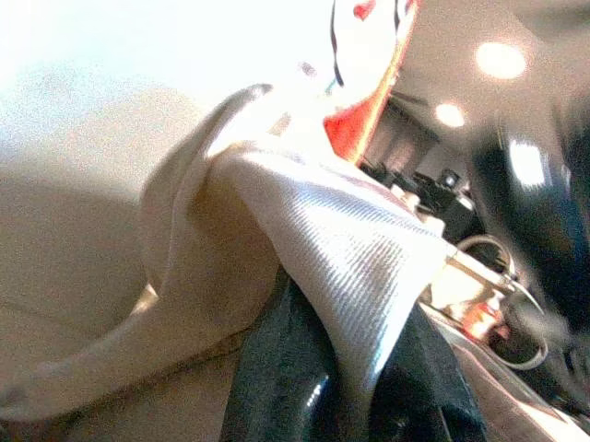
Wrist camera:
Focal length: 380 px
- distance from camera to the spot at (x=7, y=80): 199 millimeters
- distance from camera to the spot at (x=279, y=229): 70 millimeters
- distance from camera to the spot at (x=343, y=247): 64 millimeters
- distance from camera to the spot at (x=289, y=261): 66 millimeters
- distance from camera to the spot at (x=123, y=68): 216 millimeters
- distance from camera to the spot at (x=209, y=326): 103 millimeters
